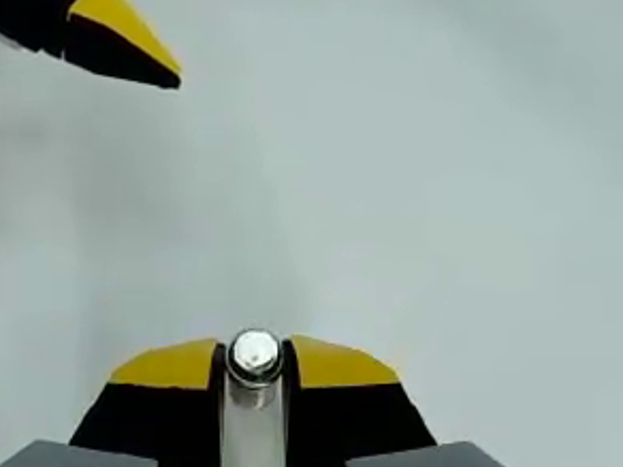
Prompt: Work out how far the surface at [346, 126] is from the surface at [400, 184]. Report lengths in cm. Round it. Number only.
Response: 4

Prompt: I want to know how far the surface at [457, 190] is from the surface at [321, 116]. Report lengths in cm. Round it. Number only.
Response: 8

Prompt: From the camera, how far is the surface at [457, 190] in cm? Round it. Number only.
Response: 22

